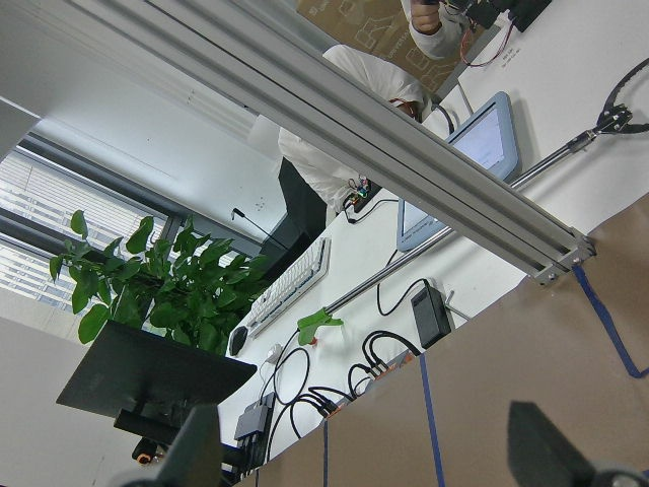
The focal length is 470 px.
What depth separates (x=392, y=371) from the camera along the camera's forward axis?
70.7cm

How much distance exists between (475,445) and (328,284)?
0.709 metres

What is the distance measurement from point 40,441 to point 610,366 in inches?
94.59

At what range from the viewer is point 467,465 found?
0.516 m

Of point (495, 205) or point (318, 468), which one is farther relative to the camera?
point (318, 468)

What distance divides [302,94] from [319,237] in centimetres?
97.2

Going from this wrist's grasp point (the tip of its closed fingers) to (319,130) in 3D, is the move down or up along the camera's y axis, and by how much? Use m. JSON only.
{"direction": "up", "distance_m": 0.154}

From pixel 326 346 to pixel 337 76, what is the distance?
782 mm

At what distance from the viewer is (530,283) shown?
54.5 cm

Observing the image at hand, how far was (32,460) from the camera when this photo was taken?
204.8 centimetres

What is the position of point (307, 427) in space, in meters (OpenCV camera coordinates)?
(-0.038, 0.372, 0.953)

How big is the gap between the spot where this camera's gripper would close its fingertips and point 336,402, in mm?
738

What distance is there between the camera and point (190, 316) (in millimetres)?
2875

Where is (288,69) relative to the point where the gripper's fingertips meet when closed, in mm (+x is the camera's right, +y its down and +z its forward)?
(-42, -194, 209)

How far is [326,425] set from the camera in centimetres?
78.7

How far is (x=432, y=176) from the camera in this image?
42.8cm

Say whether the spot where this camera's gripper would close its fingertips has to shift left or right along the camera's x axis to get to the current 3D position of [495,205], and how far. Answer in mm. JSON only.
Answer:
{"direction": "right", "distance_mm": 151}

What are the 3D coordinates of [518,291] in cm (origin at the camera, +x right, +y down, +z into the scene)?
(22.7, 5.7, 55.7)

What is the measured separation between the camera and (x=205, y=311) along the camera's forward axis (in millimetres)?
2847

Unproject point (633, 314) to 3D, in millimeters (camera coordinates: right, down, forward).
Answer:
(283, 65, 433)

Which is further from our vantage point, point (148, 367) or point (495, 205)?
point (148, 367)

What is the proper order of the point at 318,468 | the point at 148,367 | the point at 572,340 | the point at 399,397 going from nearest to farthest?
1. the point at 572,340
2. the point at 399,397
3. the point at 318,468
4. the point at 148,367

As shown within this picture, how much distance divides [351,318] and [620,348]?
2.086ft

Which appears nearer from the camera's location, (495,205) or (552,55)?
(495,205)

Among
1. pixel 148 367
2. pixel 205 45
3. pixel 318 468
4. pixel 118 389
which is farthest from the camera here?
pixel 118 389

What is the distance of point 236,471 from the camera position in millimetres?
1120

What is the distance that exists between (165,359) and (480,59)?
0.926 m
